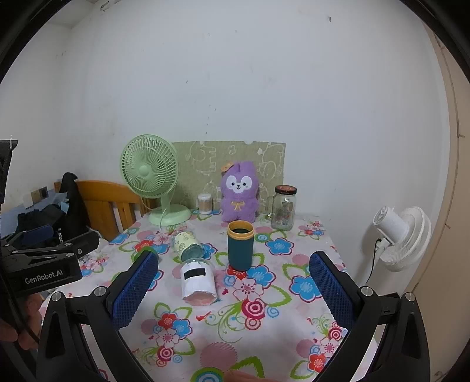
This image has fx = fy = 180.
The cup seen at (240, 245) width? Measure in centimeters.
5.8
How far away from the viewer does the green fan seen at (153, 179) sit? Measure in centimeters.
53.0
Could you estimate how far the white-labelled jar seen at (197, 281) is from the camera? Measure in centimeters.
29.9
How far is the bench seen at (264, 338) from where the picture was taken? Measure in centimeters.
23.6
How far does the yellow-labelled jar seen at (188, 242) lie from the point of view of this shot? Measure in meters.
0.414
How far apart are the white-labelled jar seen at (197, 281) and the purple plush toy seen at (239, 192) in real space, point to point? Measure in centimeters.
37.8
